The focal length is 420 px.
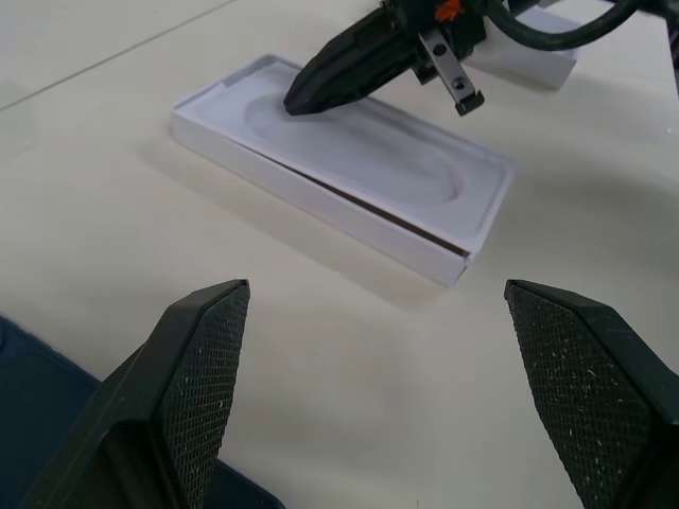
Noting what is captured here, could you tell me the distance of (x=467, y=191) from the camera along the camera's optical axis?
212 millimetres

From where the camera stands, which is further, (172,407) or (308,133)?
(308,133)

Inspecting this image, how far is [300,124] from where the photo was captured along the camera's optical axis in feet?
0.766

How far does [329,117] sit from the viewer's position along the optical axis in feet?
0.791

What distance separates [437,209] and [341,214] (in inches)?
1.80

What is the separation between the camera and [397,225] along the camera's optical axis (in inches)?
7.52

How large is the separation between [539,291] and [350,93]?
0.573 ft

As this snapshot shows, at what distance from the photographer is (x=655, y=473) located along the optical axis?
0.057 m

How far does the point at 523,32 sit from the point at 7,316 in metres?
0.241

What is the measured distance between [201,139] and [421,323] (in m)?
0.148

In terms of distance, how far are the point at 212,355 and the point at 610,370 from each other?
0.219 feet

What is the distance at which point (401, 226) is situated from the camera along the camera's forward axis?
0.192m

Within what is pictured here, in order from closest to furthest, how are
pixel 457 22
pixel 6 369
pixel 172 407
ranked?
pixel 172 407
pixel 6 369
pixel 457 22

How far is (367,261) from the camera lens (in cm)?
20.3

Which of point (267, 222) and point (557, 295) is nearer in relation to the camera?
point (557, 295)

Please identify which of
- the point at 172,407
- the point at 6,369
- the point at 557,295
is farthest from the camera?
the point at 6,369

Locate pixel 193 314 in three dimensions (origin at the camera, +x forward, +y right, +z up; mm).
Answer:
(74, -26, -10)

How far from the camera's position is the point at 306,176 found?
0.665 feet

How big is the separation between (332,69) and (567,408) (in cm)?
19.3

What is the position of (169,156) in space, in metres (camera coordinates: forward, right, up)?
(0.226, -0.093, 0.055)

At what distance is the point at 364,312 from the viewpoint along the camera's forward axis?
0.596 feet

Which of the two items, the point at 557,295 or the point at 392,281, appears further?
the point at 392,281

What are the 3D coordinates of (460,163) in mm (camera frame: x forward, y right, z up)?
(228, 67, 51)
